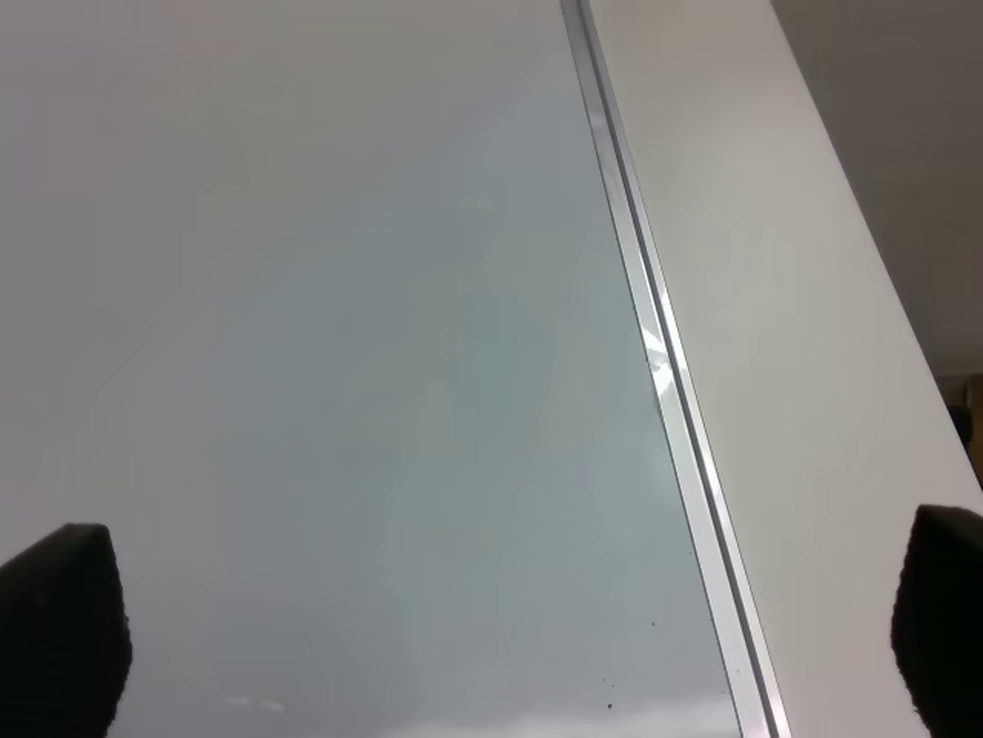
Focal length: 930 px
Question: The whiteboard near column 323, row 346 sideways from the fingers: how far (centimetres)?
Answer: Close to 7.4 centimetres to the left.

Question: Ignoring left-right and up-down, how far ahead of the fingers along the approach axis is the whiteboard near column 323, row 346 (centimetres)?
Answer: 31.7 centimetres along the approach axis.

